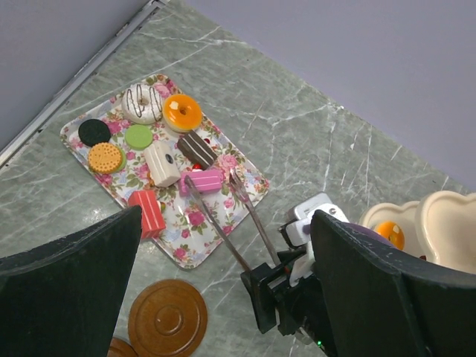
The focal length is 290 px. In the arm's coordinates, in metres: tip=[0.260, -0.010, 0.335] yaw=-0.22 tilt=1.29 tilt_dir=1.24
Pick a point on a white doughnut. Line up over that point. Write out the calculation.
White doughnut: at (141, 103)
Where the gripper would land: (154, 269)
Error right in the image ≈ -0.055 m
Error up in the image ≈ 0.265 m
Image right, in the arm's axes = (cos(yaw), sin(yaw)) = (cos(-0.22), sin(-0.22)) = (0.976, -0.218)
Image up, in the arm's axes = (-sin(yaw), cos(yaw)) = (0.218, 0.976)
Move = error right × image right + error up × image up = -0.055 × (0.976, -0.218) + 0.265 × (0.218, 0.976) = (0.004, 0.271) m
Target = tip + move = (0.260, -0.010) + (0.004, 0.271) = (0.264, 0.261) m
Length of the move = √(0.004² + 0.271²) = 0.271 m
Lined up already (within 0.02 m)? 0.271 ≥ 0.02, so no
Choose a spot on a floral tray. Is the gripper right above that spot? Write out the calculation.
Floral tray: at (189, 239)
Where the gripper would land: (154, 269)
Error right in the image ≈ 0.047 m
Error up in the image ≈ 0.046 m
Image right, in the arm's axes = (cos(yaw), sin(yaw)) = (cos(-0.22), sin(-0.22)) = (0.976, -0.218)
Image up, in the arm's axes = (-sin(yaw), cos(yaw)) = (0.218, 0.976)
Move = error right × image right + error up × image up = 0.047 × (0.976, -0.218) + 0.046 × (0.218, 0.976) = (0.056, 0.035) m
Target = tip + move = (0.260, -0.010) + (0.056, 0.035) = (0.316, 0.025) m
Length of the move = √(0.056² + 0.035²) = 0.066 m
Lined up (within 0.02 m)? 0.066 ≥ 0.02, so no
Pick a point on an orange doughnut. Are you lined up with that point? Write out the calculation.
Orange doughnut: at (181, 109)
Where the gripper would land: (154, 269)
Error right in the image ≈ 0.010 m
Error up in the image ≈ 0.262 m
Image right, in the arm's axes = (cos(yaw), sin(yaw)) = (cos(-0.22), sin(-0.22)) = (0.976, -0.218)
Image up, in the arm's axes = (-sin(yaw), cos(yaw)) = (0.218, 0.976)
Move = error right × image right + error up × image up = 0.010 × (0.976, -0.218) + 0.262 × (0.218, 0.976) = (0.067, 0.254) m
Target = tip + move = (0.260, -0.010) + (0.067, 0.254) = (0.327, 0.244) m
Length of the move = √(0.067² + 0.254²) = 0.263 m
Lined up (within 0.02 m)? 0.263 ≥ 0.02, so no
